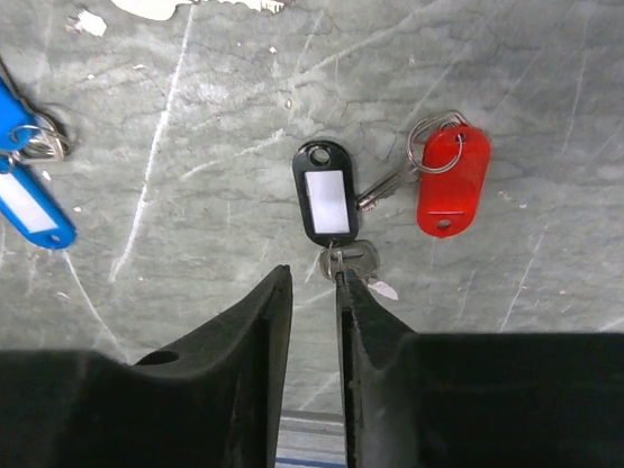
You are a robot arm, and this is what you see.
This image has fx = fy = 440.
Give the 3D distance separating the spot at pixel (426, 320) and the spot at pixel (589, 250). (in cm) Reply in plain English.
The distance separating the spot at pixel (426, 320) and the spot at pixel (589, 250) is roughly 7.8 cm.
How far are the spot at pixel (542, 62) and the spot at pixel (14, 316) from each other? (in cm) Reply in plain English.
The estimated distance from the spot at pixel (14, 316) to the spot at pixel (542, 62) is 27.2 cm.
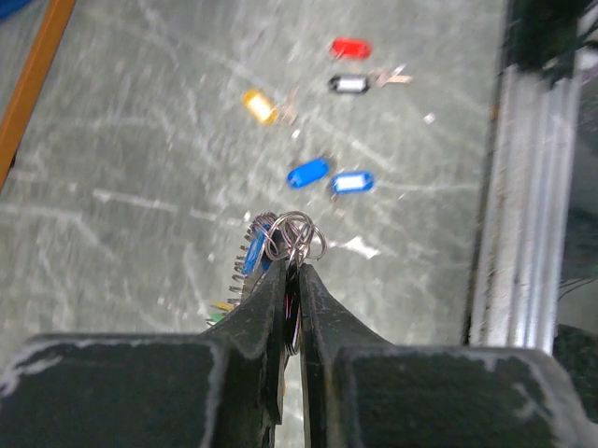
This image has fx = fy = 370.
Give the 3D distance separating the spot at pixel (199, 73) and the spot at pixel (493, 51). (in cm) Reply in plain English.
The distance separating the spot at pixel (199, 73) and the spot at pixel (493, 51) is roughly 36.4 cm.
How far are the spot at pixel (533, 252) and the spot at pixel (384, 86) from each other? (in cm) Reply in plain English.
The estimated distance from the spot at pixel (384, 86) to the spot at pixel (533, 252) is 25.8 cm.
